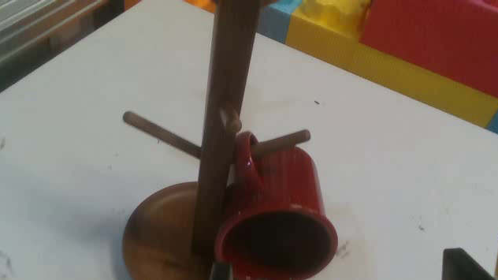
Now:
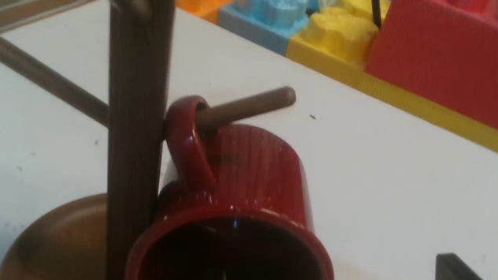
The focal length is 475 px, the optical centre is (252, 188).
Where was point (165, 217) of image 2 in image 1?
[238, 212]
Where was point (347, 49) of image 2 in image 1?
[342, 22]
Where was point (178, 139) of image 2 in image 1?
[241, 164]
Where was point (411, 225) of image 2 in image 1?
[394, 188]
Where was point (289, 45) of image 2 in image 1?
[291, 20]
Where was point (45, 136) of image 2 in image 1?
[121, 140]
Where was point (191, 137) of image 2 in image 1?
[249, 162]
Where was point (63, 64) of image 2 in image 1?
[119, 75]
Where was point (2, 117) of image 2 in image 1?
[87, 127]
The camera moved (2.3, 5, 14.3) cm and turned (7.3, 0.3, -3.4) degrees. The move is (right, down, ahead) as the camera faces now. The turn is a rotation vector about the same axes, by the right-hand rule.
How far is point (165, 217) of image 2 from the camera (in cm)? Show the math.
Match in image 1: (238, 212)
Lens distortion: small
With the camera's turn undone = (238, 212) rotated by (-7.3, -0.3, 3.4) degrees = (232, 272)
Disparity in x = 232 - 165 = 67 px
Pixels from centre = 232 - 252 = -20 px
Depth = (focal length * move right - pixels from centre * move ahead) / disparity = (475 * 2.3 - (-20) * 14.3) / 67 = (1092.5 - (-286)) / 67 = 1378.5 / 67 = 20.6 cm
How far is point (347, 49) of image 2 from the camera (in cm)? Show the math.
Match in image 1: (342, 22)
Lens distortion: small
With the camera's turn undone = (342, 22) rotated by (-7.3, -0.3, 3.4) degrees = (344, 93)
Disparity in y = 93 - 49 = 44 px
Pixels from centre = 93 - 188 = -95 px
Depth = (focal length * move down - pixels from centre * move ahead) / disparity = (475 * 5 - (-95) * 14.3) / 44 = (2375 - (-1358.5)) / 44 = 3733.5 / 44 = 84.9 cm
